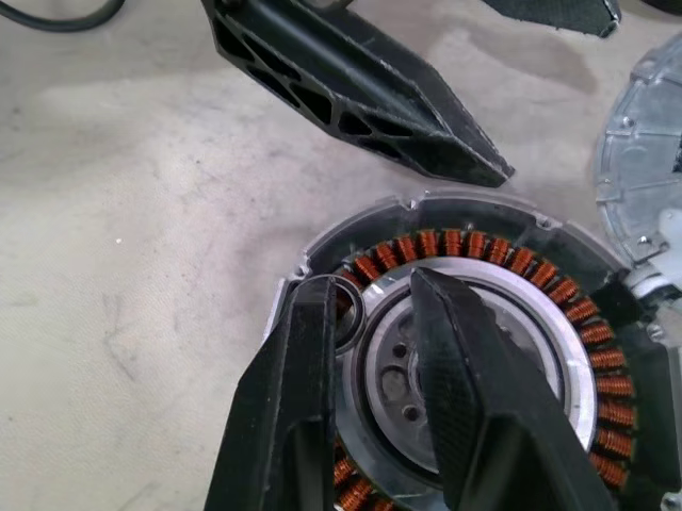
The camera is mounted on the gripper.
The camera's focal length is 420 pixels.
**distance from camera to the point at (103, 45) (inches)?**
7.5 in

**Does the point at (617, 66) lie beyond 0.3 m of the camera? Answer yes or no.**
no

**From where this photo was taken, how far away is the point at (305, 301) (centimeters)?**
8.6 cm

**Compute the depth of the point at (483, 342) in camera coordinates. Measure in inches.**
2.7 in

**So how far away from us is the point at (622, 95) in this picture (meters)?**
0.113 m

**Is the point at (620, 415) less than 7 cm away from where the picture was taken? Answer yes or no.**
no

